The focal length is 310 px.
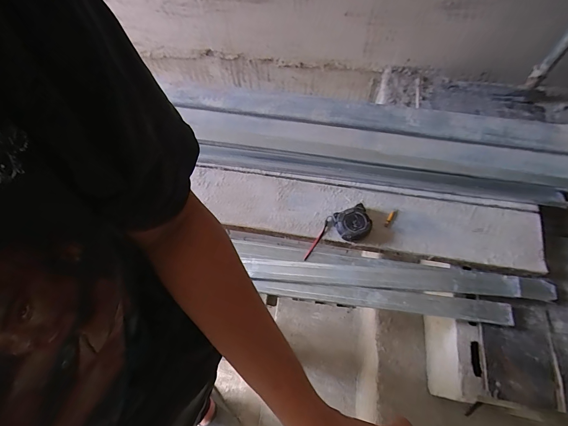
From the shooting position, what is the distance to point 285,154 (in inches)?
34.97

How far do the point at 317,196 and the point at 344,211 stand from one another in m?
0.09

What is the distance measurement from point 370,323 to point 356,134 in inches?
24.62

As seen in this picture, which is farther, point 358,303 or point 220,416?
point 220,416

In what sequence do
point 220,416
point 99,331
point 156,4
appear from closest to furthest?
1. point 99,331
2. point 220,416
3. point 156,4

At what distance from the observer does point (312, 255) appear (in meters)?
0.80

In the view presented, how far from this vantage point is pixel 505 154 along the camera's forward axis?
88.7 cm

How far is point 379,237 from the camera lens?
76.6cm

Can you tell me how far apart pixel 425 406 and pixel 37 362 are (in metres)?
0.89

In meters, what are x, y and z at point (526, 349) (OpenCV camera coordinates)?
(0.542, 0.303, 0.701)

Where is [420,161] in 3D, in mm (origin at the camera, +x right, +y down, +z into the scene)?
(369, -140, 851)

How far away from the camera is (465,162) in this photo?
0.86 m

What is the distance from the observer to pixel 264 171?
0.86 metres

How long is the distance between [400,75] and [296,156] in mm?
1015

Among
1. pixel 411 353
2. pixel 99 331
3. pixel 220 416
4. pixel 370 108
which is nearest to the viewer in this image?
pixel 99 331

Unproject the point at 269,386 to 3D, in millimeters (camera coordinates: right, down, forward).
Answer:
(-14, 168, 304)

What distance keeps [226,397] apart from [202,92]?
3.548 feet

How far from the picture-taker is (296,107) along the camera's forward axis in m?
1.03

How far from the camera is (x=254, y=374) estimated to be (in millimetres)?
312

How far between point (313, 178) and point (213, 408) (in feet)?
2.90

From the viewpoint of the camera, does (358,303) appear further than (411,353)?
No

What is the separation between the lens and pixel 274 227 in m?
0.79

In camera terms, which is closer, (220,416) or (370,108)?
(370,108)
